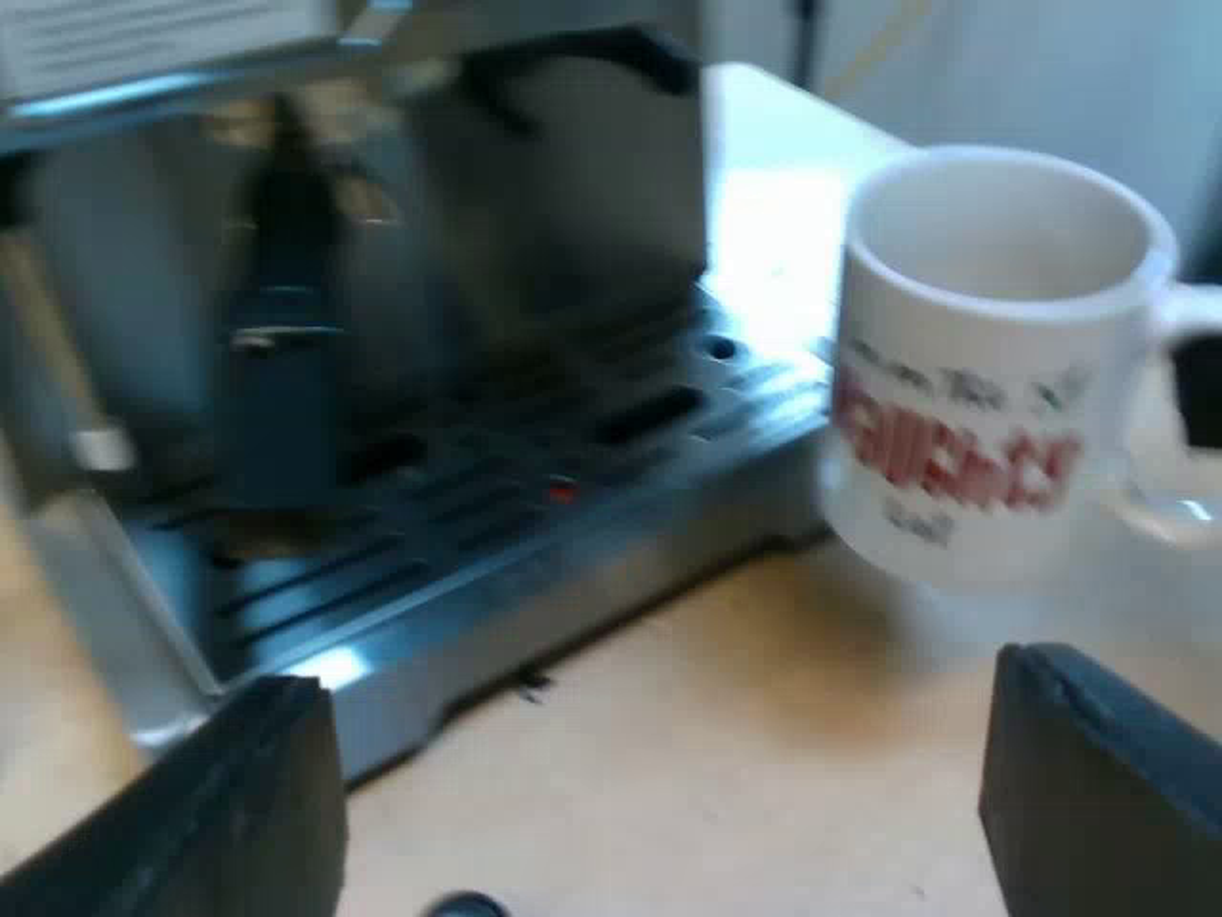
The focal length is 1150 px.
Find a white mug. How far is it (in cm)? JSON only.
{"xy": [1012, 276], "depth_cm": 33.1}
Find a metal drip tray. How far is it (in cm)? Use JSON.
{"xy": [608, 467], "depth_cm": 42.9}
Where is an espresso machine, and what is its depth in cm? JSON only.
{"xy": [384, 396], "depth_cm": 45.3}
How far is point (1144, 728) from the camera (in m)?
0.096
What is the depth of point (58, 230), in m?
0.338
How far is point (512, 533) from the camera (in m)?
0.398
